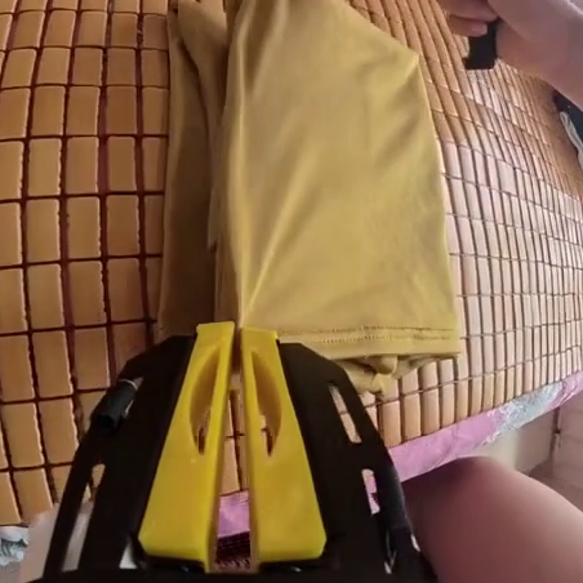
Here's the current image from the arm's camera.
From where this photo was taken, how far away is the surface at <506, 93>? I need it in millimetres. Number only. 437
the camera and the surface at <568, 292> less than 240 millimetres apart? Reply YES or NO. NO
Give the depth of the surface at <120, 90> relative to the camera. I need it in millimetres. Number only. 202
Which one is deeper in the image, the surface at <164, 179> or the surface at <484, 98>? surface at <484, 98>
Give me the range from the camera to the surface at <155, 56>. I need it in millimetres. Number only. 216
